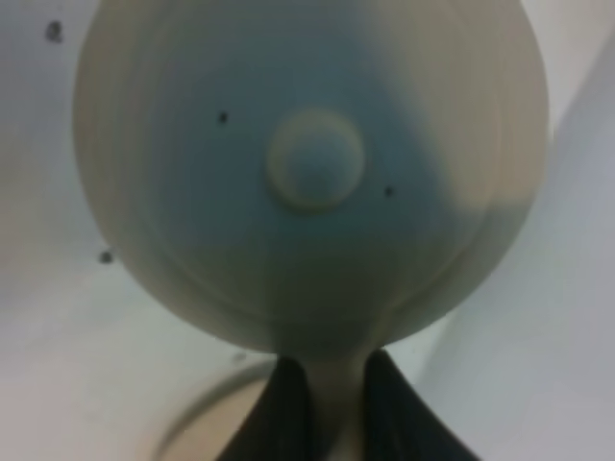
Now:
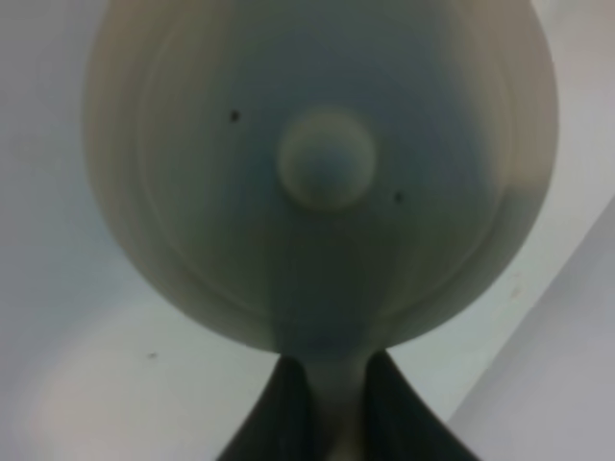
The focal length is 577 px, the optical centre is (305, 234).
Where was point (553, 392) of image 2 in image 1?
out of view
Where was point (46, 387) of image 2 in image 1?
out of view
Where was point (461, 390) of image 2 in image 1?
out of view
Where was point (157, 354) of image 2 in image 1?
out of view
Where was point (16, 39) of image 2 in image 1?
out of view
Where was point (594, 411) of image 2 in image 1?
out of view
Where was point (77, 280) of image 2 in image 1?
out of view
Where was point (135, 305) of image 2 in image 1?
out of view
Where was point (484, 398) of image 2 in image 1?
out of view
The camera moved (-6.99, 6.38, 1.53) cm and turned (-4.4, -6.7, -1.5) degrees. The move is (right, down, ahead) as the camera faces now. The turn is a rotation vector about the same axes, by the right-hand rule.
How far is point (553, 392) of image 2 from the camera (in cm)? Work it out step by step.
In image 1: out of view, so can't triangulate
Estimated depth ≈ 57.7 cm
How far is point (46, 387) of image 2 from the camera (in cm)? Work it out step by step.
In image 1: out of view, so can't triangulate
Estimated depth ≈ 23.2 cm
